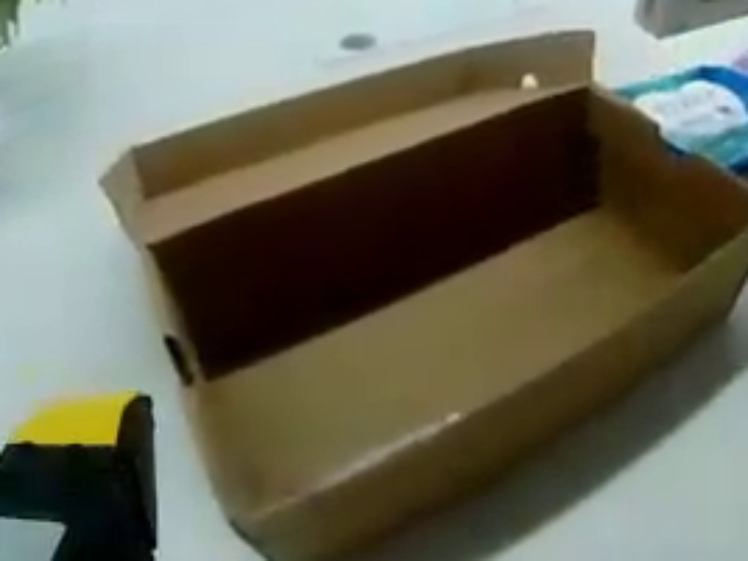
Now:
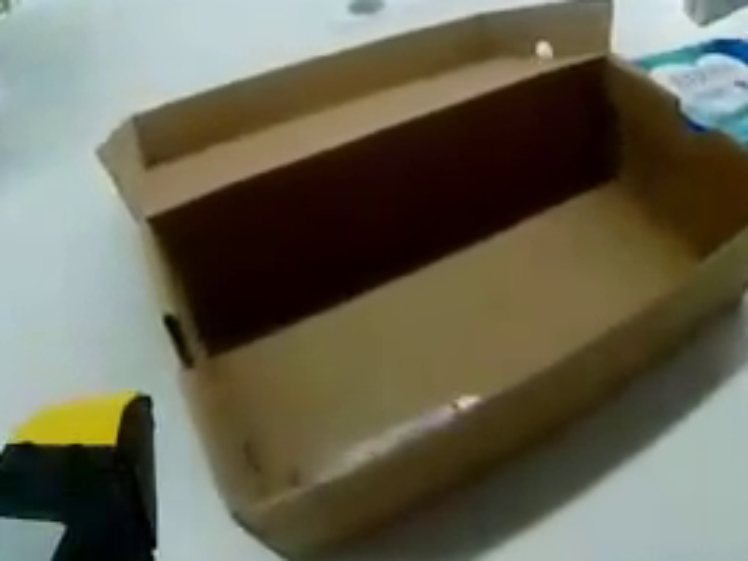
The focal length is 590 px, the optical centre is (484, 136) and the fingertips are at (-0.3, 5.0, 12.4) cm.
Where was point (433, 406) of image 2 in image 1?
[423, 422]
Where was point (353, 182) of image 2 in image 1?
[344, 212]
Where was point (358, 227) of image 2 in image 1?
[351, 254]
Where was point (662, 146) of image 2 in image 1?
[645, 171]
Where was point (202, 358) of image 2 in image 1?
[201, 379]
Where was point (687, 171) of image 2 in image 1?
[670, 195]
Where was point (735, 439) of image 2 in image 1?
[723, 449]
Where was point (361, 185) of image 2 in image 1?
[352, 214]
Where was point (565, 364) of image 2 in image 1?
[544, 380]
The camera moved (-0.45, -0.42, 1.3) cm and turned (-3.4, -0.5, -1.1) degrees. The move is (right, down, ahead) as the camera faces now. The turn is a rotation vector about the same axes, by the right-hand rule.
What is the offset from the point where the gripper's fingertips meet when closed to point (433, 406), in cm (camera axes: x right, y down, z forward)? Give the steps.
Same point in image 1: (423, 422)
Lens distortion: too large to triangulate
Estimated depth ~ 26.9 cm
Right of the camera ~ -2.5 cm
Down from the camera ~ 13.3 cm
Offset = (right, down, depth) - fingertips = (-2.5, 13.3, 26.9) - (-0.3, 5.0, 12.4) = (-2.2, 8.3, 14.5) cm
Would the fingertips close on that exact spot? no
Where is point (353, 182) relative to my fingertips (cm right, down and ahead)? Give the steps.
Same point in image 1: (344, 212)
Lens distortion: too large to triangulate
Estimated depth ~ 30.5 cm
Right of the camera = (x - centre x) * depth / focal length = (353 - 484) * 30.5 / 590 = -6.8 cm
Down from the camera = (y - centre y) * depth / focal length = (182 - 136) * 30.5 / 590 = 2.4 cm
Offset = (right, down, depth) - fingertips = (-6.8, 2.4, 30.5) - (-0.3, 5.0, 12.4) = (-6.5, -2.6, 18.1) cm
Would the fingertips close on that exact spot? no
